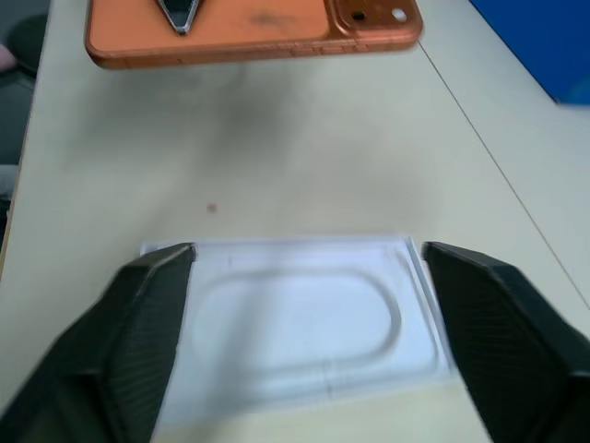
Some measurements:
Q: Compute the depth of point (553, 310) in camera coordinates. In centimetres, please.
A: Approximately 6.3 centimetres.
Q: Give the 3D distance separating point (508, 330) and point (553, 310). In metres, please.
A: Approximately 0.008 metres.
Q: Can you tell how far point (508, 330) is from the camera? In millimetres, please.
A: Approximately 65 millimetres.
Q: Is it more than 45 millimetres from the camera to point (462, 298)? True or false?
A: True.
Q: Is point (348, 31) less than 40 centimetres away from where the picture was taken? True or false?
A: True.
